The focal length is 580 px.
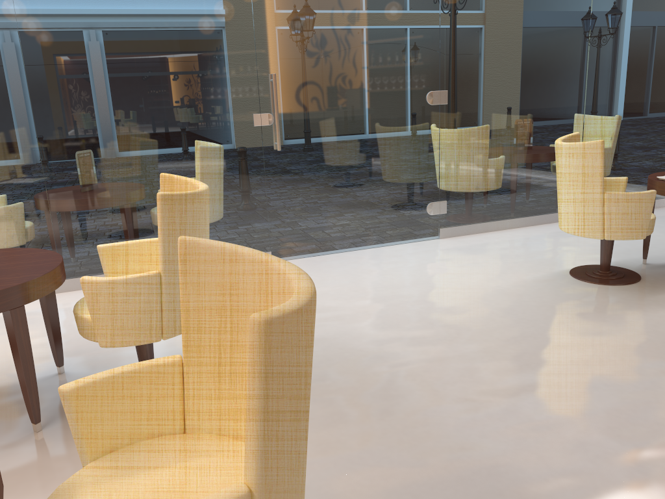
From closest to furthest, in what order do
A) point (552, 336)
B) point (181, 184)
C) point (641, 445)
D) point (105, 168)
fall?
point (641, 445) → point (181, 184) → point (552, 336) → point (105, 168)

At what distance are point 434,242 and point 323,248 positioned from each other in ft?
3.52

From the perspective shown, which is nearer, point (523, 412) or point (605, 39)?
point (523, 412)

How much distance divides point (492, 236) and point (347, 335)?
2.62 metres

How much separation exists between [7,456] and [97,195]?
7.82ft

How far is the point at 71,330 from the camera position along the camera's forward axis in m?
3.66

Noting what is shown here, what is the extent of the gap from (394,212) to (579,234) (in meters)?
1.72

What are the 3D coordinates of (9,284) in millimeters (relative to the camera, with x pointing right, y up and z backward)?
(-1332, -146, -2375)

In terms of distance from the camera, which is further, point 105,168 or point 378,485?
point 105,168

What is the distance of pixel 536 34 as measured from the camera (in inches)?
209

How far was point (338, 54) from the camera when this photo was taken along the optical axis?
4.73m

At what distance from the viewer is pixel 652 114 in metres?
6.03

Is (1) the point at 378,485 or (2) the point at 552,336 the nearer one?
(1) the point at 378,485

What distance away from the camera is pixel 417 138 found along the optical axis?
5.15 meters

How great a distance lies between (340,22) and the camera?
4.67 m

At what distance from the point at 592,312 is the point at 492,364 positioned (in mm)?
1008

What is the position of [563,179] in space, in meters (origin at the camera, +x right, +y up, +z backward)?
(1.61, 0.49, -4.01)

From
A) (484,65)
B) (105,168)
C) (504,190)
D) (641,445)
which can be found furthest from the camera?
(504,190)

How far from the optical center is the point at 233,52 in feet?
14.6

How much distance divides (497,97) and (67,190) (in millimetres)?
3774

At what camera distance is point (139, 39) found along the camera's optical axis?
420 centimetres

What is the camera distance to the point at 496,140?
5440 mm

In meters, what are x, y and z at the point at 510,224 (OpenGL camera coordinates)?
(1.77, 0.25, -5.71)
